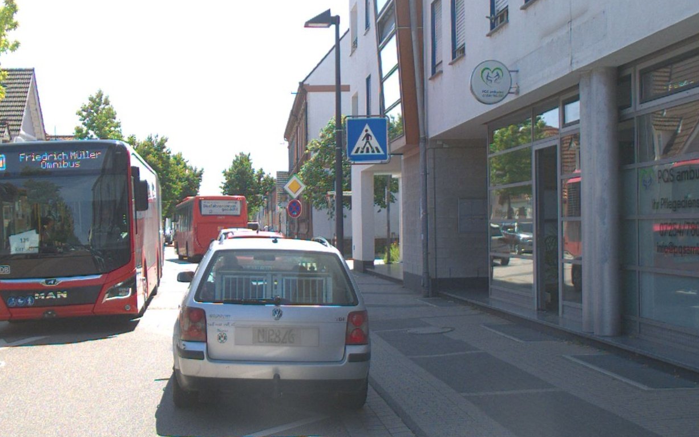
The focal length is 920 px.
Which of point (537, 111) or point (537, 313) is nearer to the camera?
point (537, 313)

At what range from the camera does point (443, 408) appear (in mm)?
7950

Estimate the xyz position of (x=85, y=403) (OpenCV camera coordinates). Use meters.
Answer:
(-2.40, 1.60, 8.21)

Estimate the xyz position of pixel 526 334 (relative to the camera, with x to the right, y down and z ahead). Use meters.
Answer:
(2.38, 1.50, 12.66)

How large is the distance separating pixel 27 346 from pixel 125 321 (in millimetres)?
3100

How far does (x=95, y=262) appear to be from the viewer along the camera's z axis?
14.1 meters

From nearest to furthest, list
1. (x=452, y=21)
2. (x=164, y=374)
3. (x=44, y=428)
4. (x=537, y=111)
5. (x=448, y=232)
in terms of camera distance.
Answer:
(x=44, y=428) < (x=164, y=374) < (x=537, y=111) < (x=452, y=21) < (x=448, y=232)

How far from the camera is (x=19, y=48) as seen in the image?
15.8 m

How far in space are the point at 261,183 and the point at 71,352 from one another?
1681 inches

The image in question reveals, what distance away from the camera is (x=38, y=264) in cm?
1394

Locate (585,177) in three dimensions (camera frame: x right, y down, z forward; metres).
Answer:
(2.86, -0.47, 11.46)

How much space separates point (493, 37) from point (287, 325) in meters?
8.74

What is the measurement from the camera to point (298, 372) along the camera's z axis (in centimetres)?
720

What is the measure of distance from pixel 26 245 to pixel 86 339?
6.31 ft

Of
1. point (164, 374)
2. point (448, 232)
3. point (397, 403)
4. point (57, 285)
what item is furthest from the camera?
point (448, 232)

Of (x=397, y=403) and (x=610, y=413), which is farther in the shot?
(x=397, y=403)

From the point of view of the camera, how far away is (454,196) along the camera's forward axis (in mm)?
19644

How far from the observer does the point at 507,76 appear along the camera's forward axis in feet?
44.3

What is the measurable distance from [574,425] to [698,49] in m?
4.27

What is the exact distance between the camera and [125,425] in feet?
23.7

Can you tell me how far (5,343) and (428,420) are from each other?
304 inches

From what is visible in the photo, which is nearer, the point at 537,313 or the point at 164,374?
the point at 164,374

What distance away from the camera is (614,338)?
11.0 m
